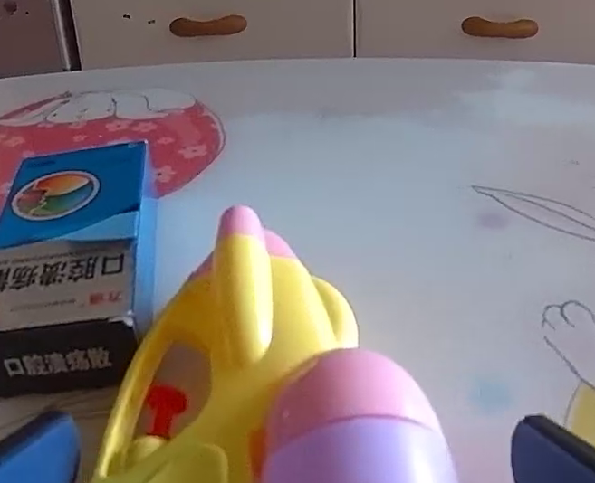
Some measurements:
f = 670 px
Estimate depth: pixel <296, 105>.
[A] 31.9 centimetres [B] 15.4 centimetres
A
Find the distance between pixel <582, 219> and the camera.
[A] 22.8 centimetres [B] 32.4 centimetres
A
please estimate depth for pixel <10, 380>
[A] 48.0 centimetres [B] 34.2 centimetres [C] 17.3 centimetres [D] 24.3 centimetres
C
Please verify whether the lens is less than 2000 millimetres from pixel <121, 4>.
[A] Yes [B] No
A
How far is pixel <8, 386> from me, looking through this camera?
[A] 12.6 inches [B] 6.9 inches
B
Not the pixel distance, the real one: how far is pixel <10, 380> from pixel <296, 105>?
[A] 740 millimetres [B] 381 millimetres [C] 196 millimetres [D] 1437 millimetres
C
